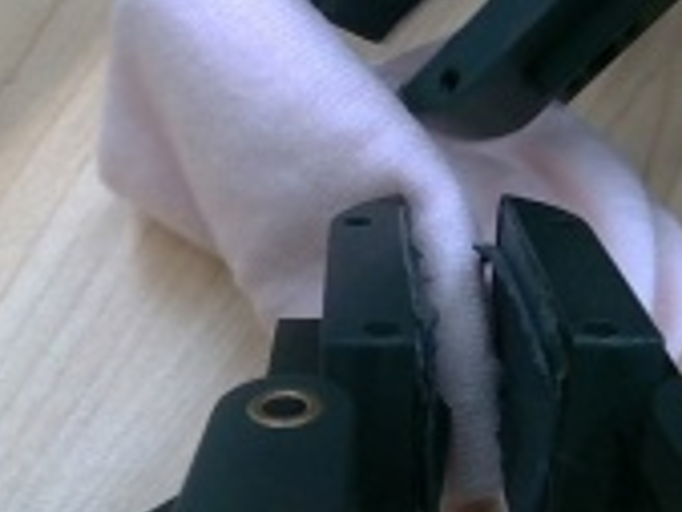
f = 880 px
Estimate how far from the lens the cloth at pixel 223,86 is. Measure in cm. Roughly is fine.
About 10 centimeters
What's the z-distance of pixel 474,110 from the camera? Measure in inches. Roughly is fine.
About 5 inches
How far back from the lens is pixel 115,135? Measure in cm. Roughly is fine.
About 13 centimeters
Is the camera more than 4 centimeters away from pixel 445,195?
Yep
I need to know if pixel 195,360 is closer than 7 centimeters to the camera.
Nope
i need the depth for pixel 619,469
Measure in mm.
About 73 millimeters
